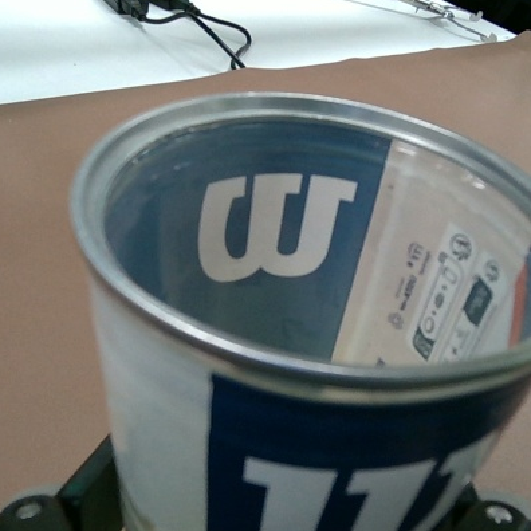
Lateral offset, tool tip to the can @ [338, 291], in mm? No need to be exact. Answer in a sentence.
I need to move sideways to line up with the can @ [338, 291], and the move is 18 mm right.
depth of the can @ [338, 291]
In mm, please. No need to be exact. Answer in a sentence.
The depth of the can @ [338, 291] is 156 mm.
